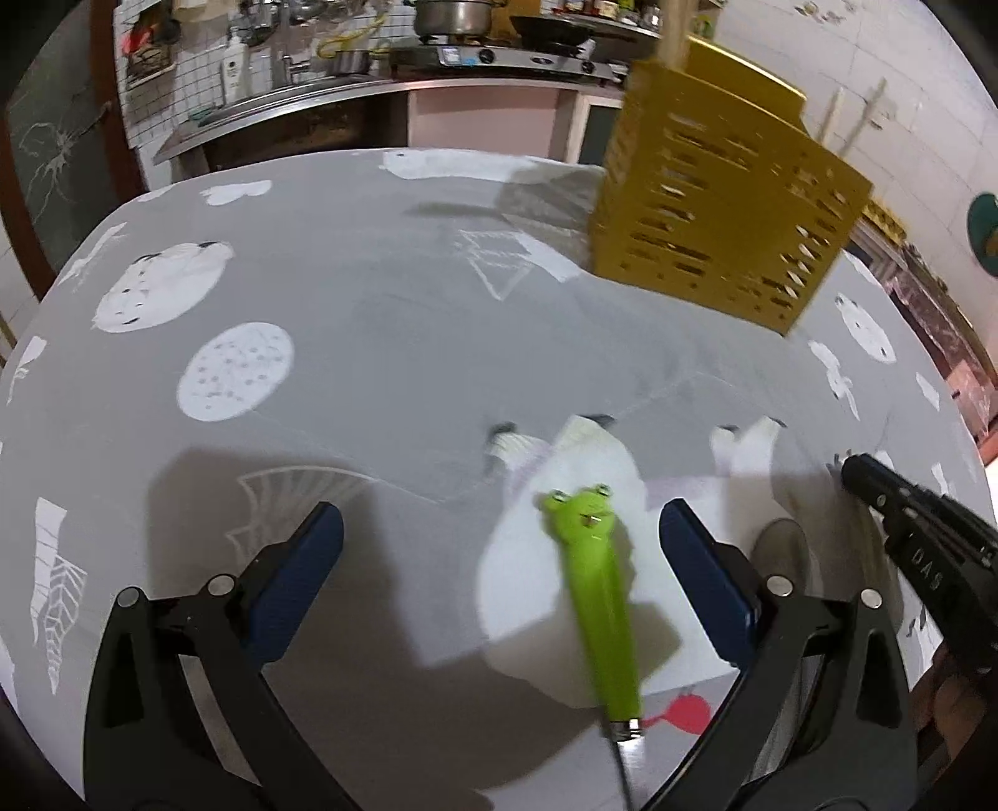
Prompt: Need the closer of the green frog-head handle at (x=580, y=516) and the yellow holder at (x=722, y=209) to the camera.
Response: green frog-head handle

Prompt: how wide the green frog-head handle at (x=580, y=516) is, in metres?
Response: 0.02

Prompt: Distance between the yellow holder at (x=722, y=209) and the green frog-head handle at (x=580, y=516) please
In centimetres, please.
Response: 17

